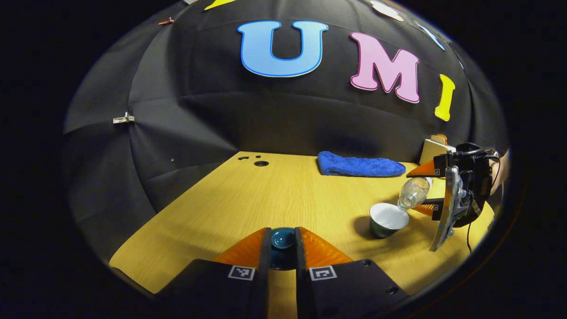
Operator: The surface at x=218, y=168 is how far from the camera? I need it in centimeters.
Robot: 49.4 cm or so.
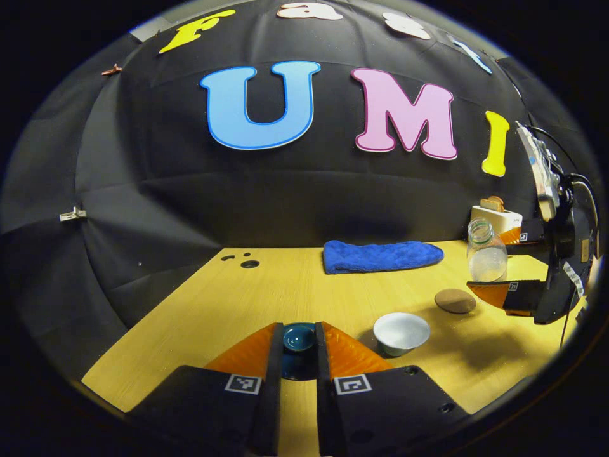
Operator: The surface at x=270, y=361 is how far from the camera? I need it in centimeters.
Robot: 8.2 cm or so.
